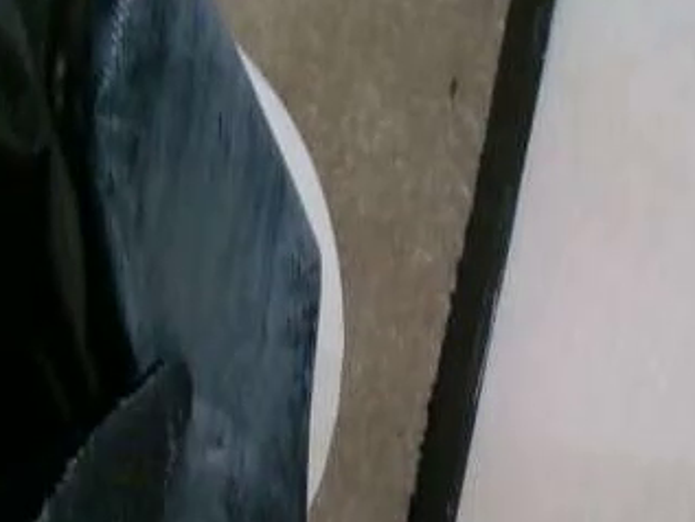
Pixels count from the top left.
What's the z-distance of the point at (663, 485) from the camera? In centimetres, please.
Answer: 27.7 centimeters.
If you measured from the camera, would the point at (428, 481) or the point at (676, 297) be closer?
Answer: The point at (676, 297).
is the point at (419, 428) further away than 22 centimeters from cam
Answer: Yes.
How far apart, point to point, are the point at (663, 485) and the point at (454, 167)? In centimetres, please.
Answer: 25.0 centimeters.
What's the depth of the point at (505, 84) in this frame? In centimetres, please.
Answer: 48.6 centimeters.
From the viewpoint of this shot, is the point at (454, 167) under 100 centimeters away?
Answer: Yes.
what is distance of the point at (400, 481) to the camera
In centimetres, please.
Answer: 47.9 centimeters.
